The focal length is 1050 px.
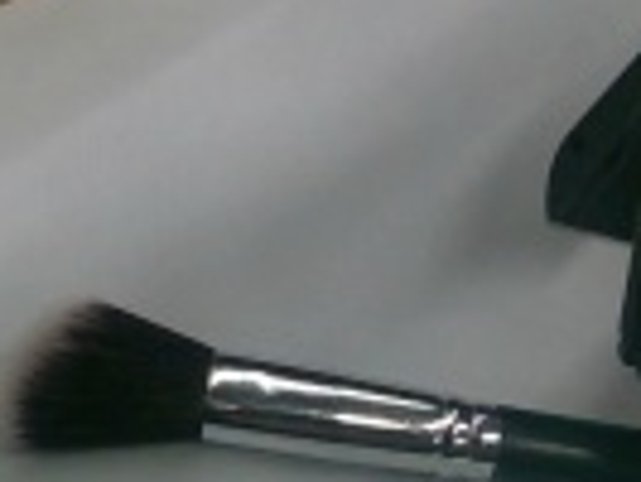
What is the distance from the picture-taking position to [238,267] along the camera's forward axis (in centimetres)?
20.1

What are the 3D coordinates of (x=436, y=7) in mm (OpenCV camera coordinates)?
(26, -55, 246)

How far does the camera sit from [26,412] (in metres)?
0.176

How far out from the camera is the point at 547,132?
0.228 metres

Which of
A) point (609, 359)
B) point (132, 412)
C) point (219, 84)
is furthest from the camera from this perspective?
point (219, 84)

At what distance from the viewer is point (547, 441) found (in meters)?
0.180

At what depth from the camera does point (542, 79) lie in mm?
236

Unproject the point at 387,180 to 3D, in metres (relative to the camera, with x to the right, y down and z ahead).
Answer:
(0.013, -0.012, 0.216)

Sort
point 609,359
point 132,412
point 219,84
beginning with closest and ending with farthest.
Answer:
point 132,412 < point 609,359 < point 219,84

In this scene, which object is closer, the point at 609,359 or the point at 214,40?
the point at 609,359

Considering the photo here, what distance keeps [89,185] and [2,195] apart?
0.057ft

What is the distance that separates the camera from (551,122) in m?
0.229

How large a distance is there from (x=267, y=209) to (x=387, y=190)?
0.082 ft

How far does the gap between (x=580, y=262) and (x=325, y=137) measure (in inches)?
2.18

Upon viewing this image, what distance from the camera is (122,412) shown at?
0.578 feet

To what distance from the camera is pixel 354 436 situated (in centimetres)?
17.8

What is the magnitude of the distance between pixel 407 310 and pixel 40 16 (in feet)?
0.350

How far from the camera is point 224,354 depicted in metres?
0.182

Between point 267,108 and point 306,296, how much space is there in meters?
0.046

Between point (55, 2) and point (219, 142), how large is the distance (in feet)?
0.183

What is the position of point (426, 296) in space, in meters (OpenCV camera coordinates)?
(0.019, 0.010, 0.202)

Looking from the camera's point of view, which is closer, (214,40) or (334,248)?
(334,248)

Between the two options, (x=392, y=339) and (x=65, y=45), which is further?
(x=65, y=45)
